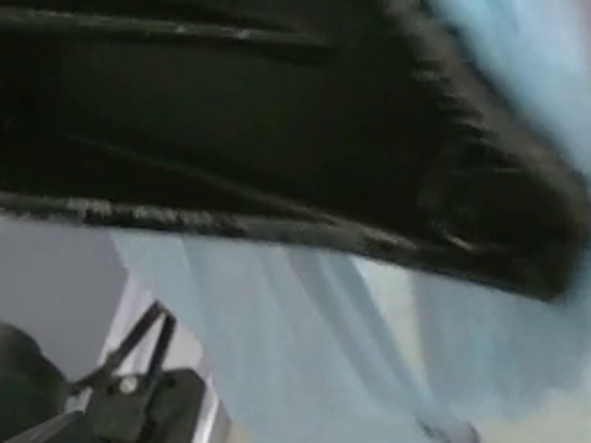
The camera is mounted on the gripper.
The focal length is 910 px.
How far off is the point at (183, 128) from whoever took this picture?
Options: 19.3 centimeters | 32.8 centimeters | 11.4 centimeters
11.4 centimeters
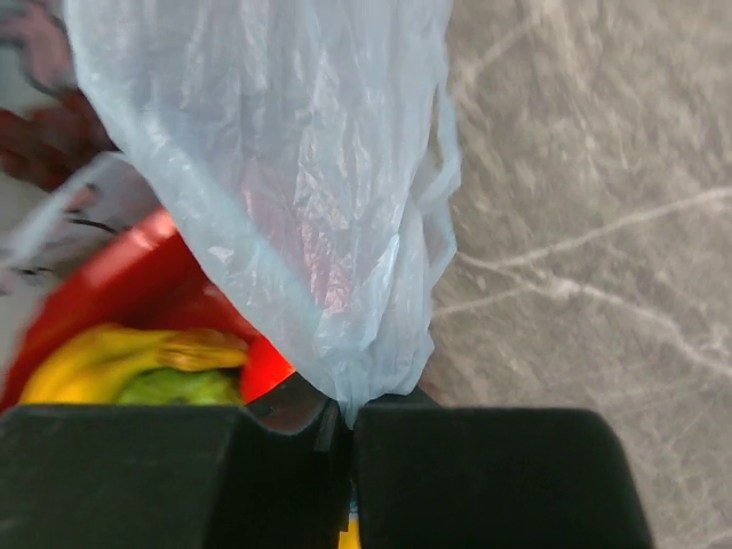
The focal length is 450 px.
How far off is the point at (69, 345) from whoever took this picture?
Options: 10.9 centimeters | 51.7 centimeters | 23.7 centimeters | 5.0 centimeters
23.7 centimeters
